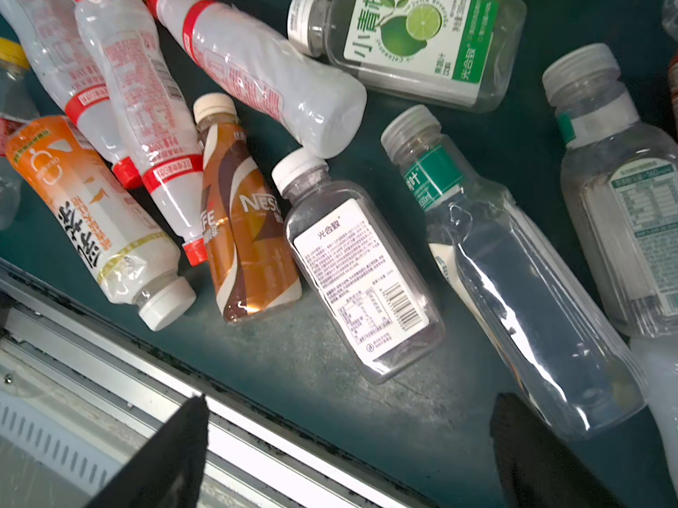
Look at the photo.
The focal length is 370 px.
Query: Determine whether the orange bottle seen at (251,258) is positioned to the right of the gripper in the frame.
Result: No.
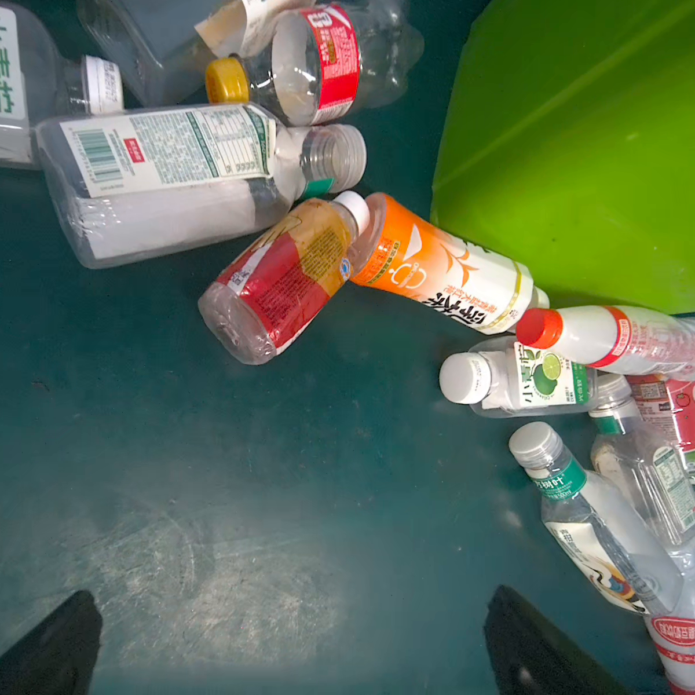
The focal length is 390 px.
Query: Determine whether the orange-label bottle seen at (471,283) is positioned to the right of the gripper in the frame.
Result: Yes.
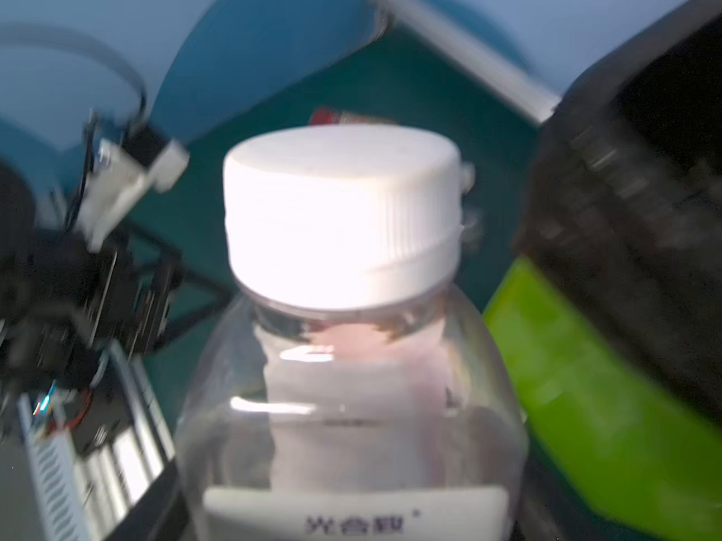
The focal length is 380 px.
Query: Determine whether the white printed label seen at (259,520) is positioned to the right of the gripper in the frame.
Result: No.
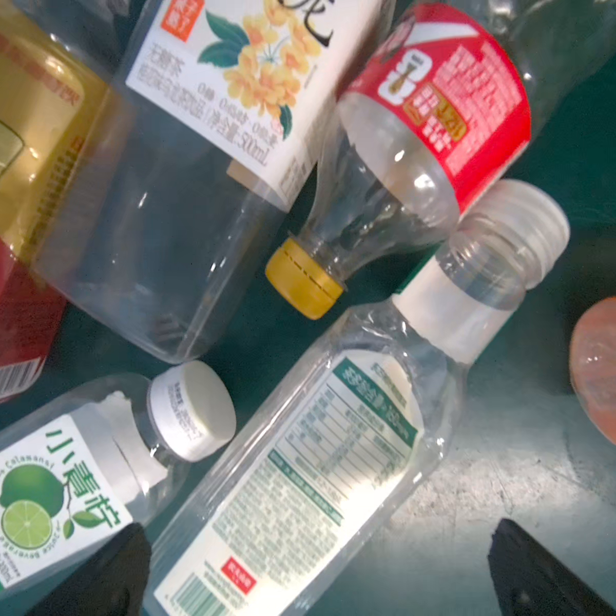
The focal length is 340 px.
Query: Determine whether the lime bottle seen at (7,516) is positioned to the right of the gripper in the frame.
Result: No.
